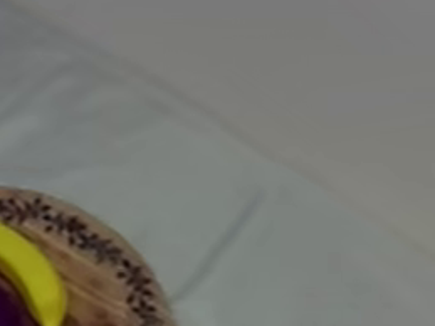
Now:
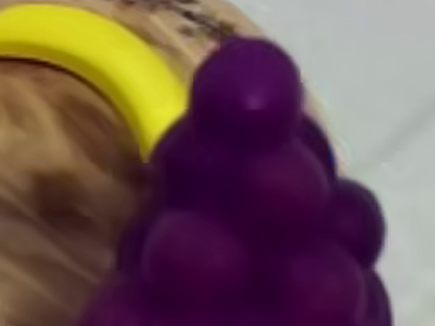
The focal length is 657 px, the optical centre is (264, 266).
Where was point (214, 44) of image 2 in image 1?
[67, 233]
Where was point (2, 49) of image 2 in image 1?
out of view
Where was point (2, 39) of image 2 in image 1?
out of view
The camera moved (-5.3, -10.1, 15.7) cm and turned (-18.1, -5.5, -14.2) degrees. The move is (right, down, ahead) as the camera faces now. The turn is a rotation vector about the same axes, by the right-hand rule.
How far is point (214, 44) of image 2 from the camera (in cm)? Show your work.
Match in image 1: (67, 233)
Lens distortion: too large to triangulate
Depth ≈ 33.4 cm
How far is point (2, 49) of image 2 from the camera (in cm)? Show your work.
Match in image 1: out of view, so can't triangulate
Depth ≈ 29.6 cm
